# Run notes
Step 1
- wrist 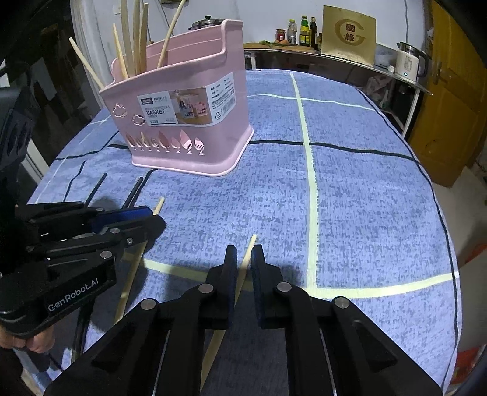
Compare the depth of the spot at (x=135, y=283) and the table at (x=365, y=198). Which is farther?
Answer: the table at (x=365, y=198)
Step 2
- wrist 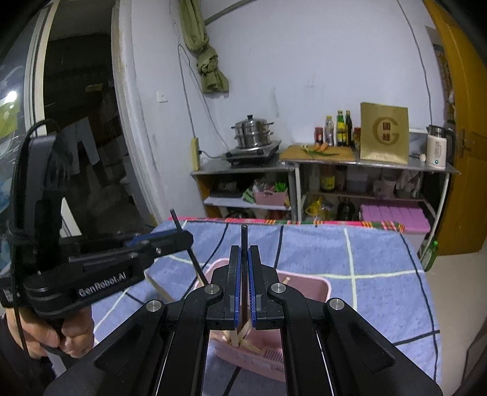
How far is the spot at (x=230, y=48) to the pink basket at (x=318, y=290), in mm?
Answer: approx. 1745 mm
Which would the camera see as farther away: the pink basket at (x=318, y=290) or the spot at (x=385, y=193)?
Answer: the spot at (x=385, y=193)
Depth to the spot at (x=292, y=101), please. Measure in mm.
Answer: approx. 1235 mm
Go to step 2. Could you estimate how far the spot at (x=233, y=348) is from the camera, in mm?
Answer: approx. 150 mm
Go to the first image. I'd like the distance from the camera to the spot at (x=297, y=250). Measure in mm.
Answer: approx. 124 mm
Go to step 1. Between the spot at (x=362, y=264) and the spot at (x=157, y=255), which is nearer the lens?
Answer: the spot at (x=362, y=264)
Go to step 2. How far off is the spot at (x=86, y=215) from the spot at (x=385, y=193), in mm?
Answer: approx. 4015 mm
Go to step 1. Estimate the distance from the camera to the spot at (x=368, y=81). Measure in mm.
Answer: approx. 849 mm
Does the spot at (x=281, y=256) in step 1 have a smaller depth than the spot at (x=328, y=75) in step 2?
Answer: yep
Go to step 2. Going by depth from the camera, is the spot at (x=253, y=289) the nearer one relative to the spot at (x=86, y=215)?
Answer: yep
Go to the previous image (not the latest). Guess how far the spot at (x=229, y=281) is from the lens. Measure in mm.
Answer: approx. 85 mm
